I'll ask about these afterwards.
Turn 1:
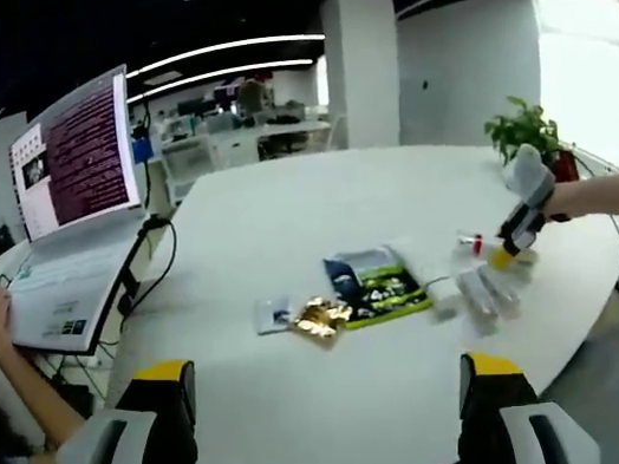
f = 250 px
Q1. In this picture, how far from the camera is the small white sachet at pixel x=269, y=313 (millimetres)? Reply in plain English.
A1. Along the camera's viewing axis, the small white sachet at pixel x=269, y=313 is 324 millimeters out.

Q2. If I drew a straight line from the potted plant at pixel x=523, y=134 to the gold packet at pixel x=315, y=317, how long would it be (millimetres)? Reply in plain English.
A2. Measured in 3D, the distance from the potted plant at pixel x=523, y=134 to the gold packet at pixel x=315, y=317 is 1037 millimeters.

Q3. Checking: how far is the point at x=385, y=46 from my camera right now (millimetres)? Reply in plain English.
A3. The depth at the point at x=385, y=46 is 2334 millimeters.

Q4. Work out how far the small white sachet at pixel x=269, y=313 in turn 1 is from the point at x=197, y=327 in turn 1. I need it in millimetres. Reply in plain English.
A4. The distance of the small white sachet at pixel x=269, y=313 in turn 1 from the point at x=197, y=327 in turn 1 is about 108 millimeters.

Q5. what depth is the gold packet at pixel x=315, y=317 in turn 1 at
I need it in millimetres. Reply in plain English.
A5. The gold packet at pixel x=315, y=317 in turn 1 sits 307 millimeters from the camera.

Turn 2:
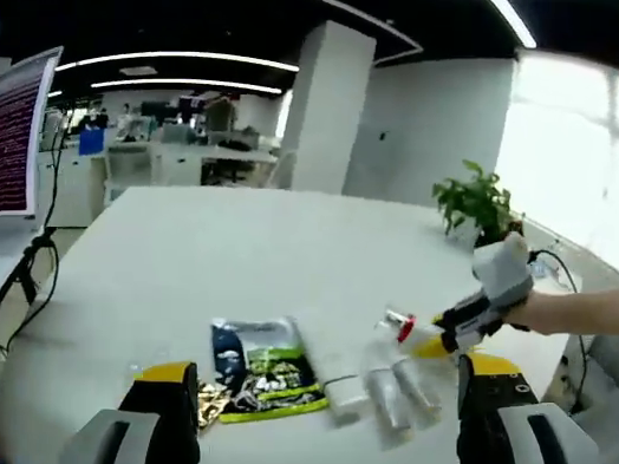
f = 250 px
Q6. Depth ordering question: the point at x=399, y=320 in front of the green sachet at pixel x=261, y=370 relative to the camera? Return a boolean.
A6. false

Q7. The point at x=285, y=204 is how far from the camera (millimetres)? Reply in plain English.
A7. In this image, the depth of the point at x=285, y=204 is roughly 957 millimeters.

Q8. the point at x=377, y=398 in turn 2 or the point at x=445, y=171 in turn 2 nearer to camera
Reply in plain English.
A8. Comparing the point at x=377, y=398 in turn 2 with the point at x=445, y=171 in turn 2, the nearer to the camera is the point at x=377, y=398 in turn 2.

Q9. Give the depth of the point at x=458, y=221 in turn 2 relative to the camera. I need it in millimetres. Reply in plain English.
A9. Seen from the camera, the point at x=458, y=221 in turn 2 lies at a depth of 890 millimeters.

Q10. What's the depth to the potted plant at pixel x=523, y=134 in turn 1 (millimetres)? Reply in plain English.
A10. The potted plant at pixel x=523, y=134 in turn 1 is at a depth of 660 millimeters.

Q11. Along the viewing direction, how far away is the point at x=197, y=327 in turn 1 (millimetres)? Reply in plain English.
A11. The point at x=197, y=327 in turn 1 sits 308 millimeters from the camera.

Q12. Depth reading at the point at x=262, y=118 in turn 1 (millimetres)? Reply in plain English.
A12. The point at x=262, y=118 in turn 1 sits 3399 millimeters from the camera.

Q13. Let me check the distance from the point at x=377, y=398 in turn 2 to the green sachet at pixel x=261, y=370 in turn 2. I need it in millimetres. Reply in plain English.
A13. Going straight from the point at x=377, y=398 in turn 2 to the green sachet at pixel x=261, y=370 in turn 2 covers 138 millimeters.

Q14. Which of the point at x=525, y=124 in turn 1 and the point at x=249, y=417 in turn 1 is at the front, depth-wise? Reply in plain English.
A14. Between the point at x=525, y=124 in turn 1 and the point at x=249, y=417 in turn 1, the one that comes first in depth is the point at x=249, y=417 in turn 1.

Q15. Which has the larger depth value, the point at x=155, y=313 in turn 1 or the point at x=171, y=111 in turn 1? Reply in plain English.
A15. Of the two, the point at x=155, y=313 in turn 1 and the point at x=171, y=111 in turn 1, the farther is the point at x=171, y=111 in turn 1.

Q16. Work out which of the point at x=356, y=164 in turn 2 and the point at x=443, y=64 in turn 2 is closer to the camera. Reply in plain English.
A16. Looking at the point at x=356, y=164 in turn 2 and the point at x=443, y=64 in turn 2, what sits nearer the lens is the point at x=443, y=64 in turn 2.

